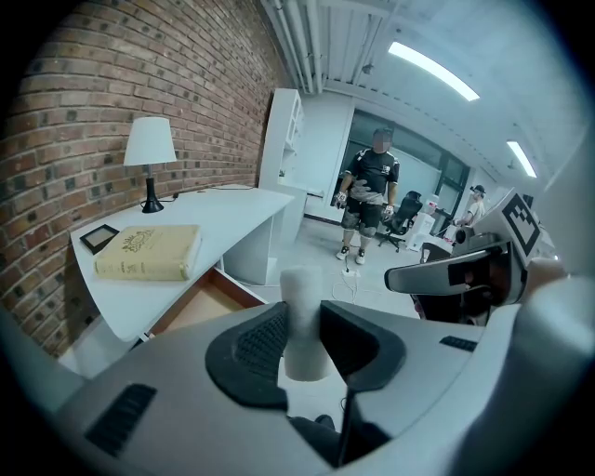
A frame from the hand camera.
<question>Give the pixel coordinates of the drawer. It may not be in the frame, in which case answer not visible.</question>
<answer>(200, 302)</answer>
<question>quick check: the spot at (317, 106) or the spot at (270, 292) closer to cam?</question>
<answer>spot at (270, 292)</answer>
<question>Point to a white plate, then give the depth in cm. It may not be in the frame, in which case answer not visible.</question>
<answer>not visible</answer>
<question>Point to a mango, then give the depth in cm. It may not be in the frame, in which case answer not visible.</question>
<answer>not visible</answer>
